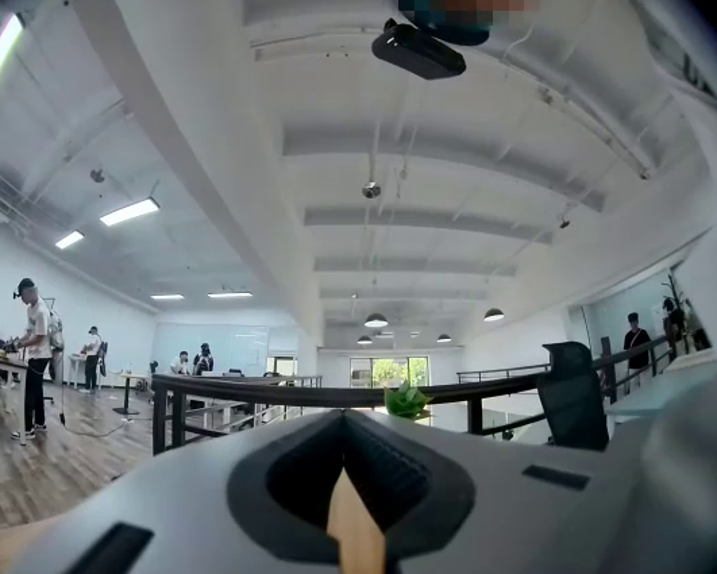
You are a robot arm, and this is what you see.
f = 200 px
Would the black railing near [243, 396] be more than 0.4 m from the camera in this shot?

yep

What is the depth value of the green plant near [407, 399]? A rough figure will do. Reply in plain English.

Roughly 0.5 m from the viewpoint.

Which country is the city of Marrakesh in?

Marrakesh is in Morocco.

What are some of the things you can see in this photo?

People, railings, a chair, lamps, tables, windows

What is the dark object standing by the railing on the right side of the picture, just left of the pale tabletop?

It is a black office chair.

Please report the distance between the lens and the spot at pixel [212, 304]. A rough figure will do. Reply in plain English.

Roughly 5.1 m.

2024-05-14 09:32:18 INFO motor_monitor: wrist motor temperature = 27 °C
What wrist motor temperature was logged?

27 °C

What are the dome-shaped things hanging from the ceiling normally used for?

Lighting the room

